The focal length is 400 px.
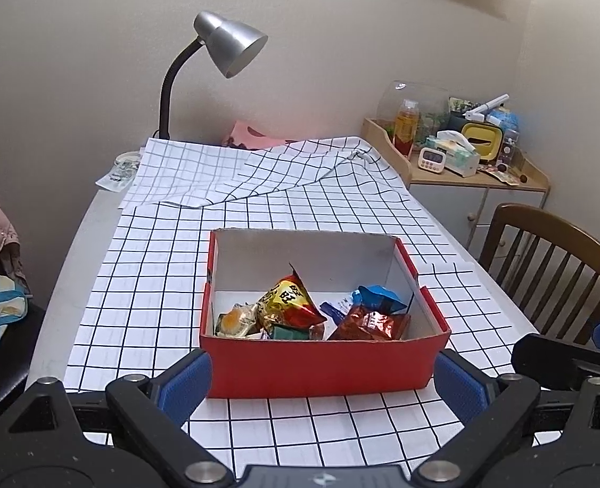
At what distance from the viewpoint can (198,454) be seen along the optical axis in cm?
6.4

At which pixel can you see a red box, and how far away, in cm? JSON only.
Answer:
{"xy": [322, 366], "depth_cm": 42.4}

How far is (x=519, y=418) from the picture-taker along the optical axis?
0.07m

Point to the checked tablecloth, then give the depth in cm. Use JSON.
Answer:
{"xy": [152, 288], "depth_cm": 59.7}

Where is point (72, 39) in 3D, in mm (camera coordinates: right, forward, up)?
(-669, 911, 598)

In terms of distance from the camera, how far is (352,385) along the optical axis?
454 millimetres

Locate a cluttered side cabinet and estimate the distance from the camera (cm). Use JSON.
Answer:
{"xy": [446, 201], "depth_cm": 111.1}

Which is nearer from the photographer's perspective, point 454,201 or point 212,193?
point 212,193

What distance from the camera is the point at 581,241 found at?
3.010ft

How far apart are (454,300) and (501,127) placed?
0.88 m

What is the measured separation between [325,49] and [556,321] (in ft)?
3.66

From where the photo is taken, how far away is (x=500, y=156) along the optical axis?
1267 mm

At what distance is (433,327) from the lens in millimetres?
464

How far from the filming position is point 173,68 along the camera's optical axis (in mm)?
905

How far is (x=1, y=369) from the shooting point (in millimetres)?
721

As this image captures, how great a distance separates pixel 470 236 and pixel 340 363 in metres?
0.95

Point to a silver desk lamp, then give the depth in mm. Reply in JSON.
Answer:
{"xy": [221, 48], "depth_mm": 822}

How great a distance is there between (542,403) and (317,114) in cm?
124.4

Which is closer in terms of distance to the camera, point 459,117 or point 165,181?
point 165,181

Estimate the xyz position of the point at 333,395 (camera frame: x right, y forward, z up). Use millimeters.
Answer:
(40, 463, -185)

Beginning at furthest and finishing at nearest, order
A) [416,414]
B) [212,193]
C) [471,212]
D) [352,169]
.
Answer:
[471,212] → [352,169] → [212,193] → [416,414]

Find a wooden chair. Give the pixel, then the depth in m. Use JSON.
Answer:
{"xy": [562, 232], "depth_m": 0.955}
